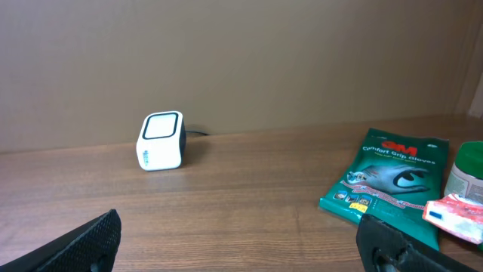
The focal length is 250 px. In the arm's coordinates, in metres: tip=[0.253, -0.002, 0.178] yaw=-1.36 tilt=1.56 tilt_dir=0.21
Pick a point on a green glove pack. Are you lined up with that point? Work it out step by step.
Green glove pack: at (389, 185)
Spot straight below the gripper: below the image
Gap right in the image ≈ 0.215 m
Gap up in the image ≈ 0.238 m
Image right, in the arm's axes = (cos(yaw), sin(yaw)) = (cos(-1.36), sin(-1.36)) = (0.209, -0.978)
Image up, in the arm's axes = (-sin(yaw), cos(yaw)) = (0.978, 0.209)
Move = gap right * image right + gap up * image up = 0.215 * (0.209, -0.978) + 0.238 * (0.978, 0.209) = (0.278, -0.161) m
Goal = tip + move = (0.253, -0.002) + (0.278, -0.161) = (0.531, -0.163) m
Length of the move = sqrt(0.278^2 + (-0.161)^2) = 0.321 m
Lined up (within 0.02 m)? 0.321 >= 0.02, so no
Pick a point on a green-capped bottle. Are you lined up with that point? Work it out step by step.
Green-capped bottle: at (467, 170)
Spot straight below the gripper: below the image
Gap right in the image ≈ 0.282 m
Gap up in the image ≈ 0.193 m
Image right, in the arm's axes = (cos(yaw), sin(yaw)) = (cos(-1.36), sin(-1.36)) = (0.209, -0.978)
Image up, in the arm's axes = (-sin(yaw), cos(yaw)) = (0.978, 0.209)
Move = gap right * image right + gap up * image up = 0.282 * (0.209, -0.978) + 0.193 * (0.978, 0.209) = (0.248, -0.235) m
Goal = tip + move = (0.253, -0.002) + (0.248, -0.235) = (0.501, -0.237) m
Length of the move = sqrt(0.248^2 + (-0.235)^2) = 0.342 m
Lined up (within 0.02 m)? 0.342 >= 0.02, so no
